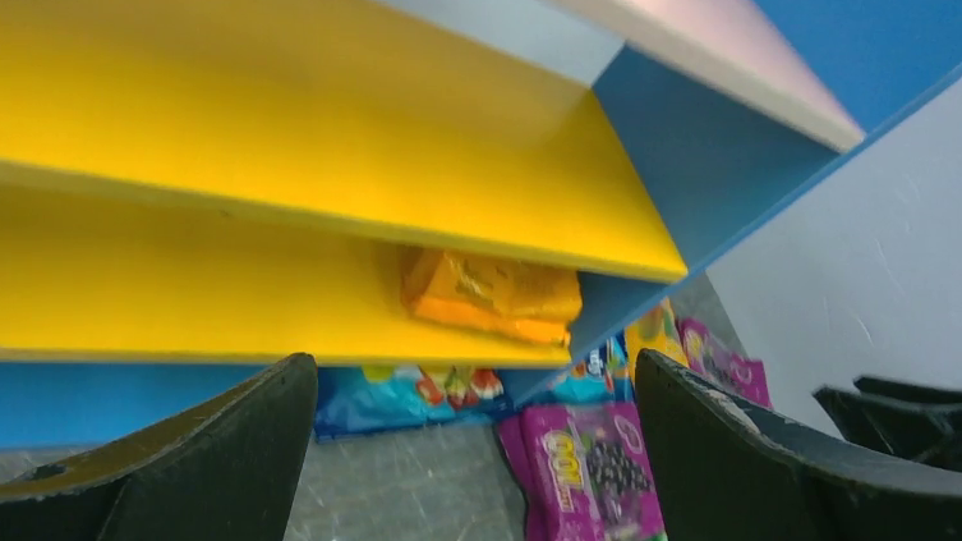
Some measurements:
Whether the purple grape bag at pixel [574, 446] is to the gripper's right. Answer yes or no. Yes.
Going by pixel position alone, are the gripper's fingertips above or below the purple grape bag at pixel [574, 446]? In the camera image, the gripper's fingertips are above the purple grape bag at pixel [574, 446].
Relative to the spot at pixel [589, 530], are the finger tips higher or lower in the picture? In the picture, the finger tips appear higher than the spot at pixel [589, 530].
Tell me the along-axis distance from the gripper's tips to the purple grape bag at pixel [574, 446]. 13.7 cm or so.
